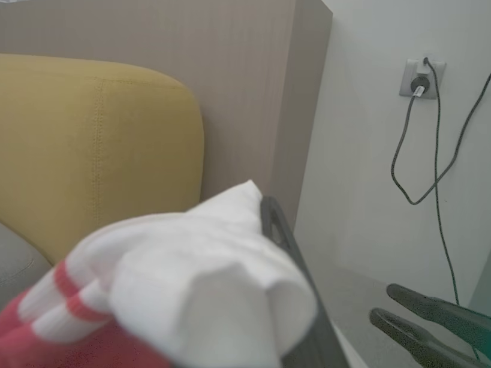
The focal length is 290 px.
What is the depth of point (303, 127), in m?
0.783
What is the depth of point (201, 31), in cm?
67.3
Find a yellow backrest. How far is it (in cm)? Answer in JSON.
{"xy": [60, 138], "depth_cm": 49.7}
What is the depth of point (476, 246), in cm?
72.9
